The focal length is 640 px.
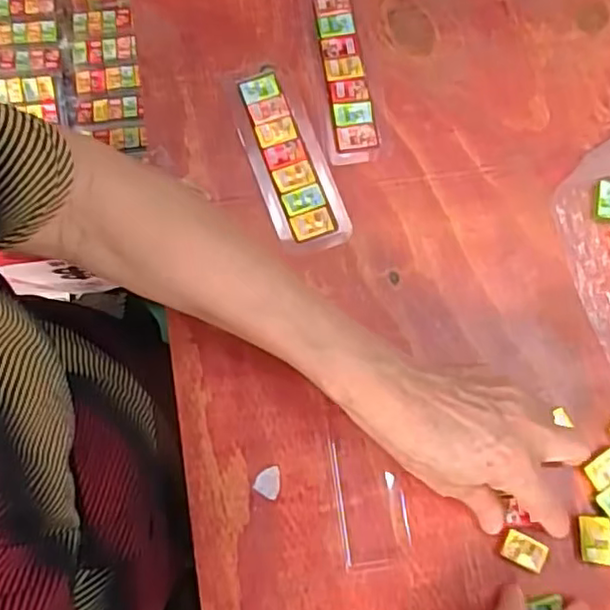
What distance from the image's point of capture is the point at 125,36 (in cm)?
73.8

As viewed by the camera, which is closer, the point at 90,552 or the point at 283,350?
the point at 283,350

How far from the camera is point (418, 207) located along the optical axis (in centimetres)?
42.8

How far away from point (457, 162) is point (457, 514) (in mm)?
226

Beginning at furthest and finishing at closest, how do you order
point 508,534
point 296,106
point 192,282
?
point 296,106 > point 508,534 > point 192,282

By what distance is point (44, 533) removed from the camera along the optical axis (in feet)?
1.068

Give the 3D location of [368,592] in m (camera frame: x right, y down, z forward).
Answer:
(0.037, 0.167, 0.379)

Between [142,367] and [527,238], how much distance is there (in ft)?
0.958

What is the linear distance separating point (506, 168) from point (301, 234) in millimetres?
147

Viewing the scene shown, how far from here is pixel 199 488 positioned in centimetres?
39.2

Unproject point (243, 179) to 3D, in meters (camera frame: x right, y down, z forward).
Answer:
(-0.041, -0.084, 0.427)

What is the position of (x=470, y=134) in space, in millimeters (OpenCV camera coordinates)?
(113, -116, 436)

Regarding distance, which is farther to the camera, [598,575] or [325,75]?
[325,75]

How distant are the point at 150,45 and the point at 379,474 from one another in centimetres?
32.6

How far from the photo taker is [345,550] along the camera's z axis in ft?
1.258

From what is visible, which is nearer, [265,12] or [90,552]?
[90,552]

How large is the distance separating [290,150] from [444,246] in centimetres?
12.0

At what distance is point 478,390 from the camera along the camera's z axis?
1.154 feet

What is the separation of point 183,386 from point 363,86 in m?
0.234

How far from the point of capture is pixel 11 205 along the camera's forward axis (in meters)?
0.290

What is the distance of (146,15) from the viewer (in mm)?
454

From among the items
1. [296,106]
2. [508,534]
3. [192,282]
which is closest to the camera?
[192,282]

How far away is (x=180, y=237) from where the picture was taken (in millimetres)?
332
